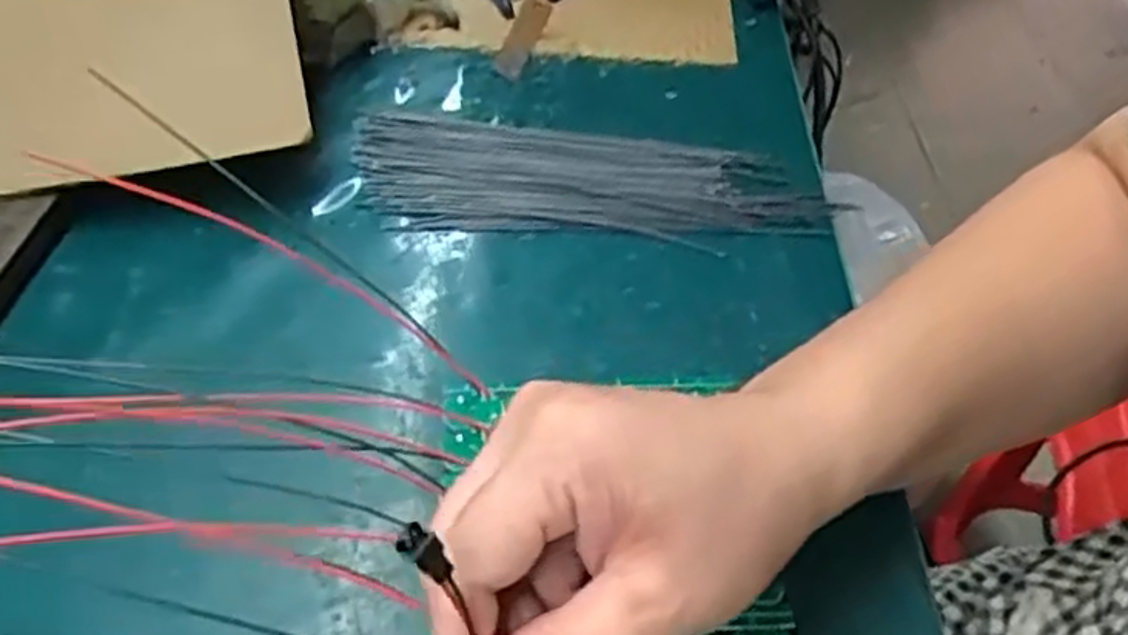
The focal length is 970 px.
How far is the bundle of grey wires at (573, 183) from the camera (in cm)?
47.1
